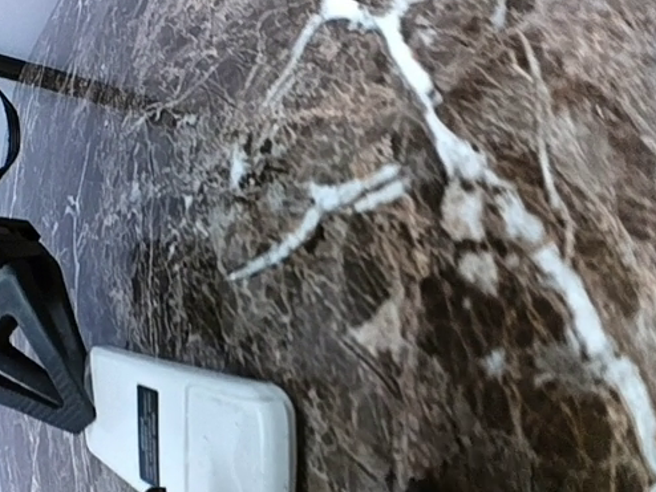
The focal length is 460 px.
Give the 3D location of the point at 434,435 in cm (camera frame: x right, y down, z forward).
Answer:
(2.5, 4.3, 9.6)

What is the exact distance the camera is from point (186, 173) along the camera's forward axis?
0.582ft

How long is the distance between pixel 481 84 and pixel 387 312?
0.196ft

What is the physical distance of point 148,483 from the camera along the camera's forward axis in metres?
0.137

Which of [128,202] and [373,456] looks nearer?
[373,456]

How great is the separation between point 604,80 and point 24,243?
22.0 cm

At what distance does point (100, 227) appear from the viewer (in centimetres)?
23.1

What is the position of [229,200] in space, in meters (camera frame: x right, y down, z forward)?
(-0.034, -0.016, 0.156)

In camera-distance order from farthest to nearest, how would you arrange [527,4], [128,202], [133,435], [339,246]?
[128,202] → [133,435] → [339,246] → [527,4]

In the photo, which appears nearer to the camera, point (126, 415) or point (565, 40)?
point (565, 40)

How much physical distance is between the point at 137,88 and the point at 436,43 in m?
0.179

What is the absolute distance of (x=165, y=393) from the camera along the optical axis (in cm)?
13.5

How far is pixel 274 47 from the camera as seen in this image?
151 millimetres

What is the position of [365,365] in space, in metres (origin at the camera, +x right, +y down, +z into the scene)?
(0.010, 0.030, 0.111)

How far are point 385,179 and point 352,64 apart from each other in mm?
39

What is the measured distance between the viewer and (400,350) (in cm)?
10.6

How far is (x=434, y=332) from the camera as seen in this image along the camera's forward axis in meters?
0.101

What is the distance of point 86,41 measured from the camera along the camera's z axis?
318mm

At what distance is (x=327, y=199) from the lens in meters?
0.127

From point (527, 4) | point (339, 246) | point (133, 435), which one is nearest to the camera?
point (527, 4)

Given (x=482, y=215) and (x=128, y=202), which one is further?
(x=128, y=202)

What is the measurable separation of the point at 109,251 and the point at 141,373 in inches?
3.77

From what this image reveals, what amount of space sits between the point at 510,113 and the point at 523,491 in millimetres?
82
